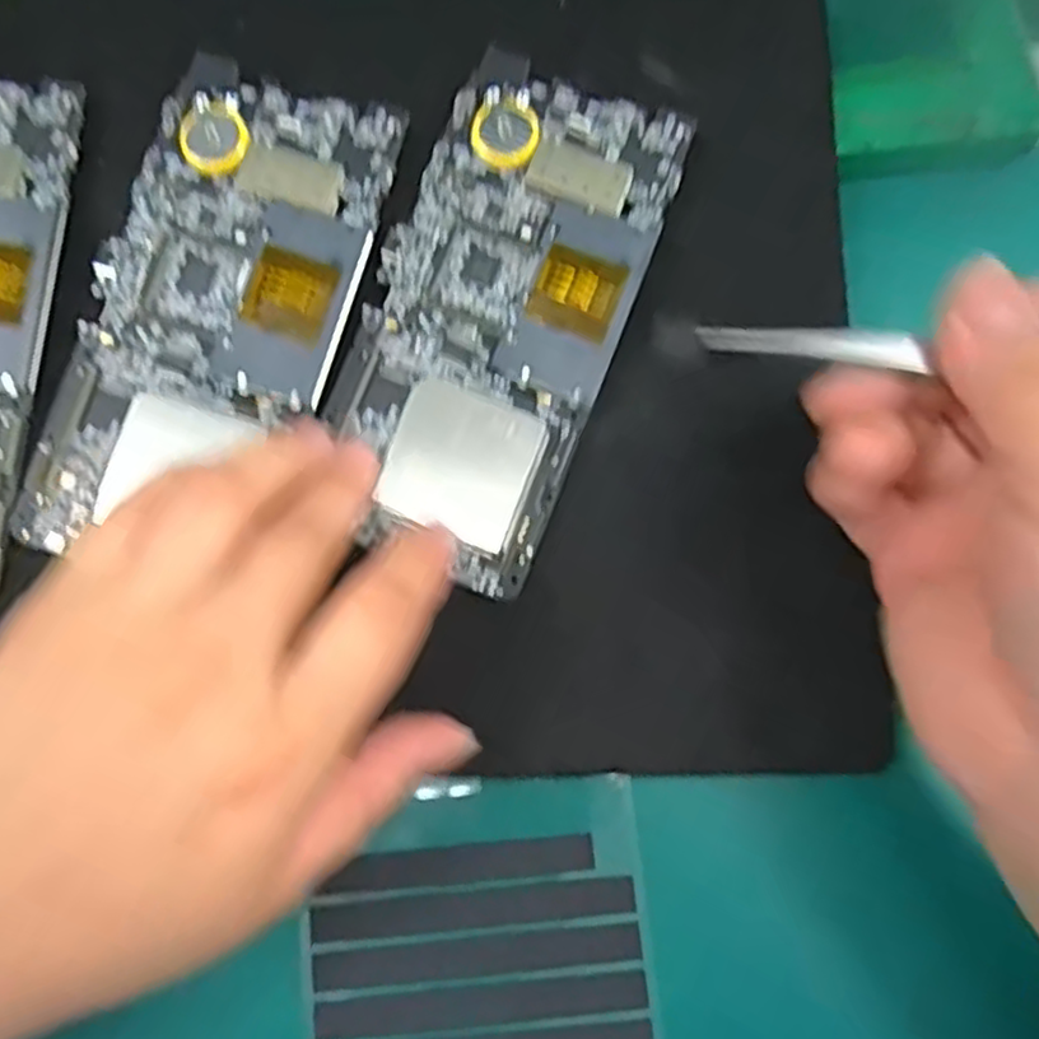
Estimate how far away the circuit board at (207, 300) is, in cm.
25.3
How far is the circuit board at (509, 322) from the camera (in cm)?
25.4
